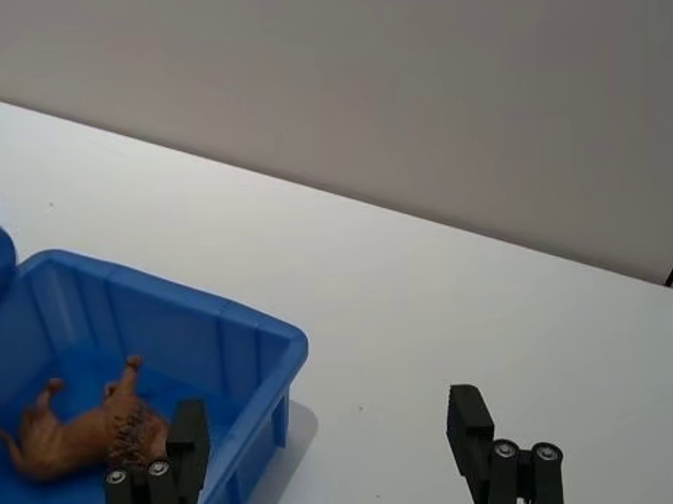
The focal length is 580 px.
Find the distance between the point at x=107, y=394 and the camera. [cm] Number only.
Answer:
31.7
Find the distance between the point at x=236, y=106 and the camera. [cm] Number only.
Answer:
54.9
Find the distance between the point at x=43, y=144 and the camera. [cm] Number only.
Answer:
59.9
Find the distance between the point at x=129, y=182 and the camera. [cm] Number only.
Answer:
54.7
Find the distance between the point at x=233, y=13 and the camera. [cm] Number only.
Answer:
50.0
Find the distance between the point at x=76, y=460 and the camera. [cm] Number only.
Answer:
28.6
